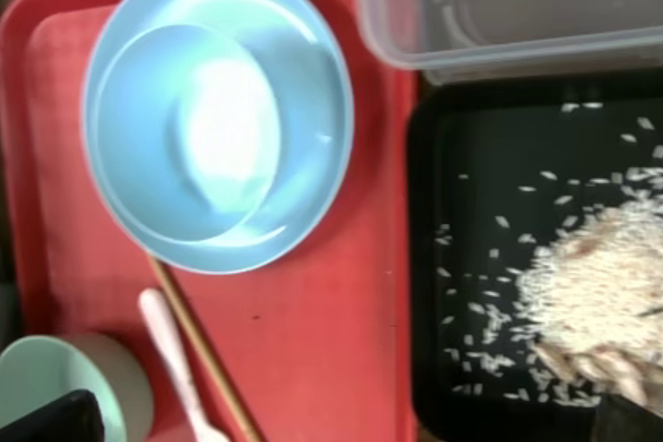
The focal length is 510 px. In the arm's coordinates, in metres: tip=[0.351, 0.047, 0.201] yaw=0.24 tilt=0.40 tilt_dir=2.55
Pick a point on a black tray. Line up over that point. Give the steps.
Black tray: pixel (496, 134)
Going straight down, the gripper lands at: (447, 245)
Gap right in the picture: about 0.024 m
Gap up in the picture: about 0.062 m
Picture right, in the arm's axes = (cos(yaw), sin(yaw)) = (cos(0.24), sin(0.24)) = (0.971, 0.238)
Picture up, in the arm's axes = (-sin(yaw), cos(yaw)) = (-0.238, 0.971)
Move = gap right * picture right + gap up * picture up = 0.024 * (0.971, 0.238) + 0.062 * (-0.238, 0.971) = (0.009, 0.066) m
New position = tip + move = (0.351, 0.047) + (0.009, 0.066) = (0.360, 0.113) m
Length of the move = sqrt(0.009^2 + 0.066^2) = 0.067 m
Lined up to begin with (within 0.02 m)? 0.067 >= 0.02, so no
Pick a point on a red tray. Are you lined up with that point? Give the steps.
Red tray: pixel (303, 318)
Going straight down, the gripper lands at: (447, 245)
Gap right in the picture: about -0.089 m
Gap up in the picture: about -0.052 m
Picture right, in the arm's axes = (cos(yaw), sin(yaw)) = (cos(0.24), sin(0.24)) = (0.971, 0.238)
Picture up, in the arm's axes = (-sin(yaw), cos(yaw)) = (-0.238, 0.971)
Move = gap right * picture right + gap up * picture up = -0.089 * (0.971, 0.238) + (-0.052) * (-0.238, 0.971) = (-0.074, -0.072) m
New position = tip + move = (0.351, 0.047) + (-0.074, -0.072) = (0.277, -0.025) m
Length of the move = sqrt((-0.074)^2 + (-0.072)^2) = 0.103 m
Lined up (within 0.02 m)? 0.103 >= 0.02, so no
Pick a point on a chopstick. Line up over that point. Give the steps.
Chopstick: pixel (198, 340)
Going straight down, the gripper lands at: (447, 245)
Gap right in the picture: about -0.166 m
Gap up in the picture: about -0.075 m
Picture right, in the arm's axes = (cos(yaw), sin(yaw)) = (cos(0.24), sin(0.24)) = (0.971, 0.238)
Picture up, in the arm's axes = (-sin(yaw), cos(yaw)) = (-0.238, 0.971)
Move = gap right * picture right + gap up * picture up = -0.166 * (0.971, 0.238) + (-0.075) * (-0.238, 0.971) = (-0.143, -0.112) m
New position = tip + move = (0.351, 0.047) + (-0.143, -0.112) = (0.208, -0.065) m
Length of the move = sqrt((-0.143)^2 + (-0.112)^2) = 0.182 m
Lined up to begin with (within 0.02 m)? 0.182 >= 0.02, so no
